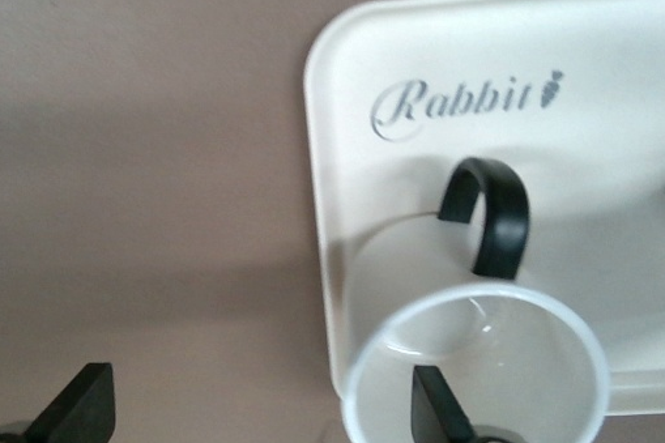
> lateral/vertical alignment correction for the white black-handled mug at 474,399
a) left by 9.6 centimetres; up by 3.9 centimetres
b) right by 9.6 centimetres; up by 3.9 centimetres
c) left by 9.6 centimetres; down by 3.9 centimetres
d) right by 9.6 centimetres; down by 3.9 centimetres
d
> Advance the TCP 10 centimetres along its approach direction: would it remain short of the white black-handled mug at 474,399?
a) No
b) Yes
a
